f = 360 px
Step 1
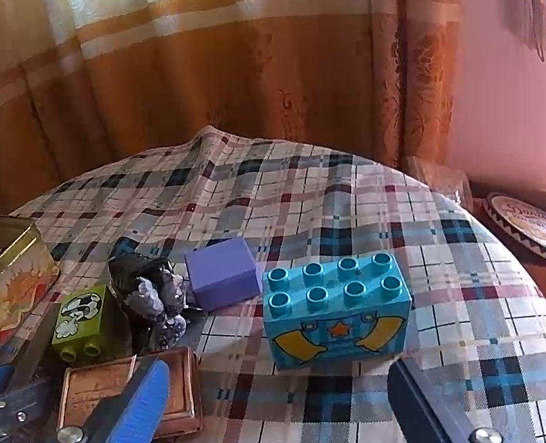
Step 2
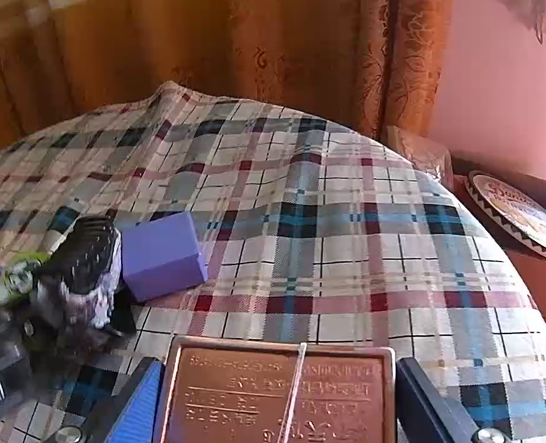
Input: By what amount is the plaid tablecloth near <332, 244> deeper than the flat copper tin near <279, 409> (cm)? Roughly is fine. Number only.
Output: 9
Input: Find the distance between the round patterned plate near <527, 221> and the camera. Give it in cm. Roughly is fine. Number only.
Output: 51
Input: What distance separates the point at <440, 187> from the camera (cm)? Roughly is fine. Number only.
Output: 21
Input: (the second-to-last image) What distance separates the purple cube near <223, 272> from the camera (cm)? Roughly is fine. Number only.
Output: 20
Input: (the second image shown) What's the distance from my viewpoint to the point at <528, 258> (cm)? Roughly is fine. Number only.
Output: 45
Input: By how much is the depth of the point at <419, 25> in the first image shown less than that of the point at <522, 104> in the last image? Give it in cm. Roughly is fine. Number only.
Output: 16
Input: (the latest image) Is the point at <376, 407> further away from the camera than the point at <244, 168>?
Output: no
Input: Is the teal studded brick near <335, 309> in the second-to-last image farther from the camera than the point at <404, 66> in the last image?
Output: no
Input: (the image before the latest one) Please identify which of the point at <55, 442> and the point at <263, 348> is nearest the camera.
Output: point at <55, 442>
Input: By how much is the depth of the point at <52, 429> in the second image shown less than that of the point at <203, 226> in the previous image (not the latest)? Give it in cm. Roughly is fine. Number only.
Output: 15
